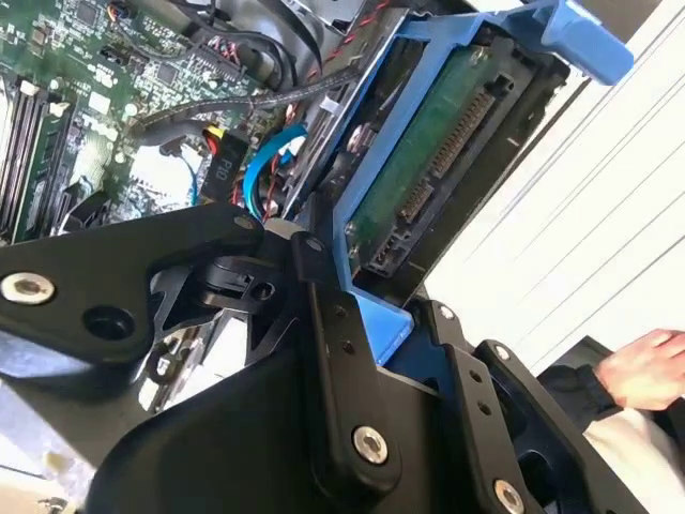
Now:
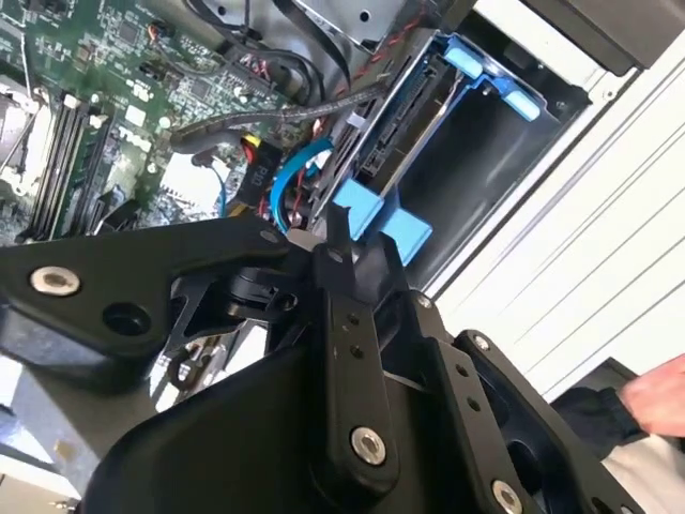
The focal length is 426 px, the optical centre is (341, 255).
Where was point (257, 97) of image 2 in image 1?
[227, 82]
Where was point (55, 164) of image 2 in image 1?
[15, 155]
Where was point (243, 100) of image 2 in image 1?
[213, 85]
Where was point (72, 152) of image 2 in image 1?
[32, 142]
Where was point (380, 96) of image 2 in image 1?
[352, 81]
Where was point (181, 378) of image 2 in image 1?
[160, 372]
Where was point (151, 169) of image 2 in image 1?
[119, 159]
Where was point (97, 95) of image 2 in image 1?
[57, 81]
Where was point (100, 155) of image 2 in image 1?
[63, 145]
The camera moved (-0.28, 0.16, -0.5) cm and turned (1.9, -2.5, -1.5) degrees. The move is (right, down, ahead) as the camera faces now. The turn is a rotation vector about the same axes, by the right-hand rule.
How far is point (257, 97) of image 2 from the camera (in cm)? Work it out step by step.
Match in image 1: (227, 82)
Lens distortion: small
With the camera's turn undone = (227, 82) rotated by (-1.9, 2.5, 1.5) degrees = (252, 97)
Shift in x = 252 - 257 = -5 px, too small to triangulate
Depth by eye: about 31.6 cm
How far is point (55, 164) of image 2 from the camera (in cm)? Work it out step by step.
Match in image 1: (15, 155)
Lens distortion: small
With the camera's turn undone = (15, 155) rotated by (-1.9, 2.5, 1.5) degrees = (48, 165)
Shift in x = 48 - 55 = -7 px, too small to triangulate
Depth by eye: about 33.9 cm
